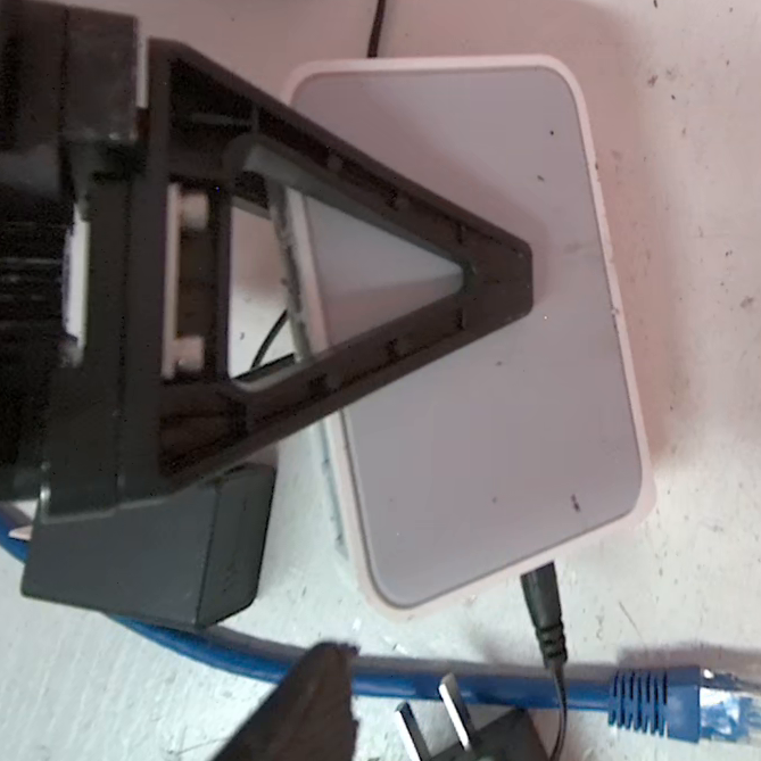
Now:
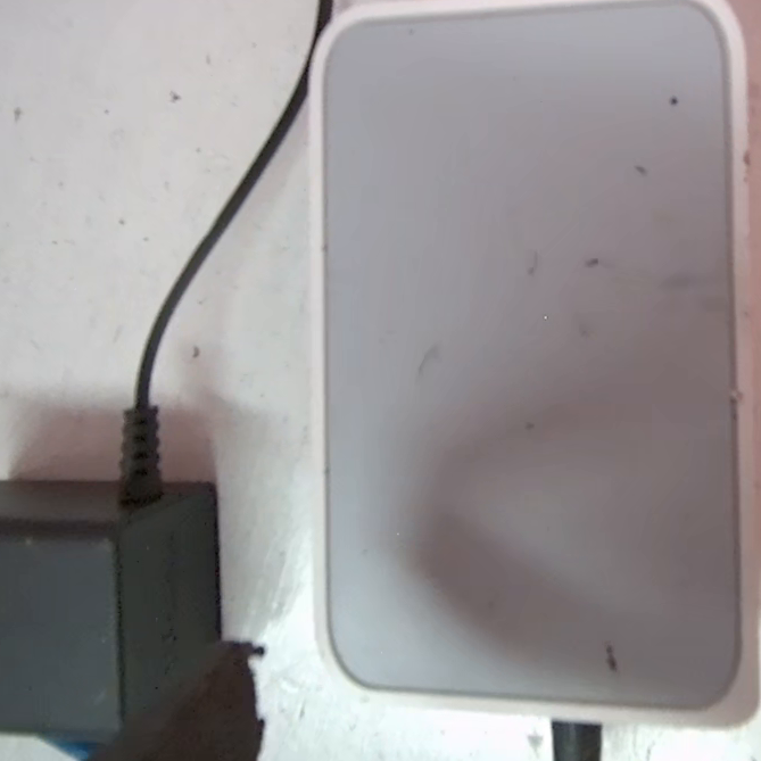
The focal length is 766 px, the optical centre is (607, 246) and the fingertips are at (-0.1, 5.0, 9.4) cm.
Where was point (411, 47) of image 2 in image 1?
[358, 95]
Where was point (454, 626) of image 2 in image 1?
[449, 542]
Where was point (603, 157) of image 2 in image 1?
[515, 172]
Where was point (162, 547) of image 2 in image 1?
[239, 506]
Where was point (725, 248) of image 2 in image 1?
[595, 224]
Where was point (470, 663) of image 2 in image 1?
[461, 563]
